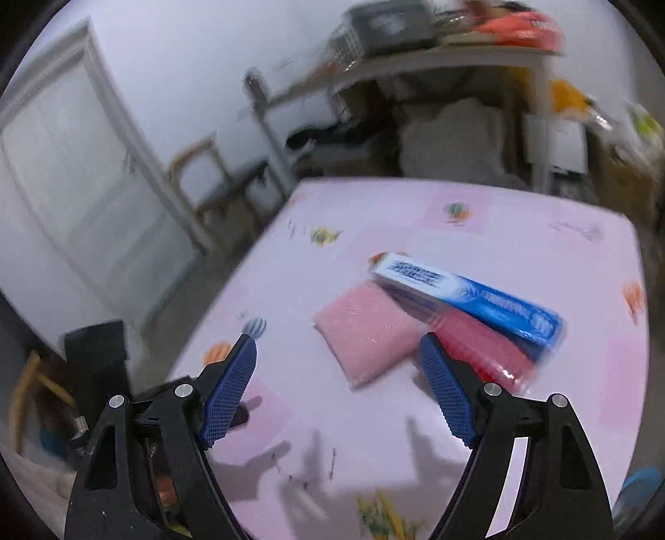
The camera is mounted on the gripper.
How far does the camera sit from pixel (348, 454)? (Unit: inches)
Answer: It's roughly 7.6 in from the lens.
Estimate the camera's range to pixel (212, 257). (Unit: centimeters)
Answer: 166.2 cm, roughly.
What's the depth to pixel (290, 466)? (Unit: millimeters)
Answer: It's about 196 mm away.
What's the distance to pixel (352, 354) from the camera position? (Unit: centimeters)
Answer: Maybe 23.3 cm.
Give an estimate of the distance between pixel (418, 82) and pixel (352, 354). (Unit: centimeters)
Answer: Around 167.6 cm, point to point.
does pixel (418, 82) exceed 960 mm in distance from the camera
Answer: yes
